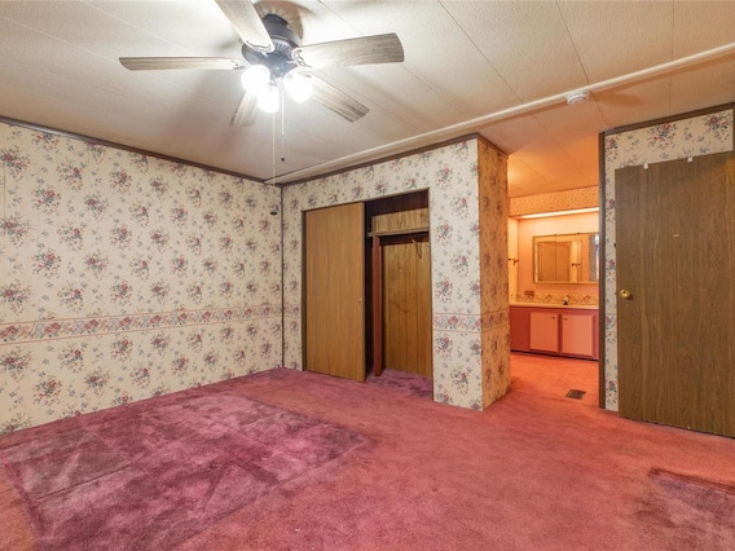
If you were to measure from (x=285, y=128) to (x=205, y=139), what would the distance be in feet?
2.63

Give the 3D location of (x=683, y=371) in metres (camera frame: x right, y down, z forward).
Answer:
(2.38, 0.72, 2.84)

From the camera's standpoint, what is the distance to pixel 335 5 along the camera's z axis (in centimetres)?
177

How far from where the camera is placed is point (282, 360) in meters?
5.11

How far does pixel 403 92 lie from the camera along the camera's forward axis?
8.65 ft

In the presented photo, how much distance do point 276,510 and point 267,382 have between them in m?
2.51

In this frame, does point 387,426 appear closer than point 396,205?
Yes

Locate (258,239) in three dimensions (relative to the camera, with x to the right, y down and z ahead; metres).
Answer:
(-1.40, -0.45, 4.81)

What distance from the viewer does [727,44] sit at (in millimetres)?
2097

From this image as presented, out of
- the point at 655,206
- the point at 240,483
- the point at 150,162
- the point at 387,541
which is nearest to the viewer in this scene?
the point at 387,541

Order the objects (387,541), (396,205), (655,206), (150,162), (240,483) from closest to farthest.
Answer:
(387,541), (240,483), (655,206), (150,162), (396,205)

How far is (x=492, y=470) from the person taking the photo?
231cm

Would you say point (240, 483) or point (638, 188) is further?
point (638, 188)

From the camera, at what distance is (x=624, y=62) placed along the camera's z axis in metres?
2.30

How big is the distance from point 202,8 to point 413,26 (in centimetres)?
103

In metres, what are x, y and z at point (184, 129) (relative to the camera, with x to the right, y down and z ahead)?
(-1.57, -1.25, 3.22)

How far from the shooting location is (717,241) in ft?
8.94

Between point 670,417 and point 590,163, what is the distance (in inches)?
105

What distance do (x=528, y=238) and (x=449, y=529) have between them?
210 inches

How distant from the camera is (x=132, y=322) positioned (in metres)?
3.66

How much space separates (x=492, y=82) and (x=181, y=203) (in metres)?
3.26

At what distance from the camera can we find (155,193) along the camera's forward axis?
3844 mm

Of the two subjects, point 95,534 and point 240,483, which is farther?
point 240,483
